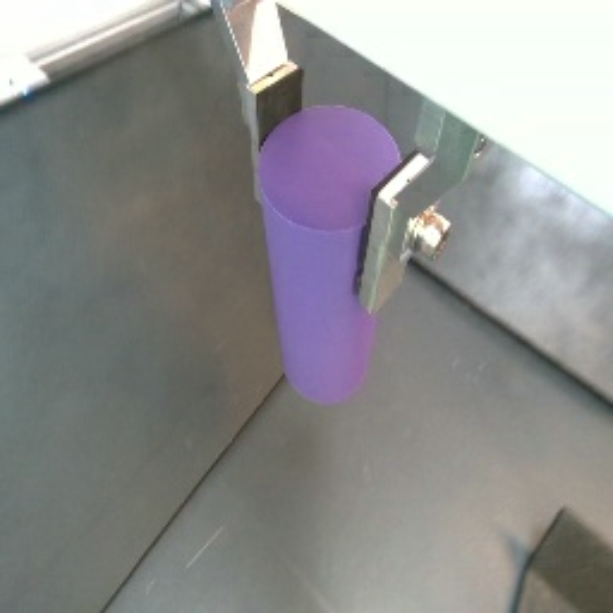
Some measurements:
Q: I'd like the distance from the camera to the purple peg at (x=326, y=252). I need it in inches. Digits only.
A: 5.1
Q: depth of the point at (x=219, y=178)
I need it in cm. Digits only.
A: 28.3
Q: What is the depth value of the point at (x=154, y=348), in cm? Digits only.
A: 25.2
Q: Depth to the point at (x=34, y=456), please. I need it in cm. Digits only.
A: 21.0
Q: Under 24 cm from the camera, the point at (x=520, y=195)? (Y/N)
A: N
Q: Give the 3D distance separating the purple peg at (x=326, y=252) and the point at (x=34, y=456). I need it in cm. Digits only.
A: 19.4
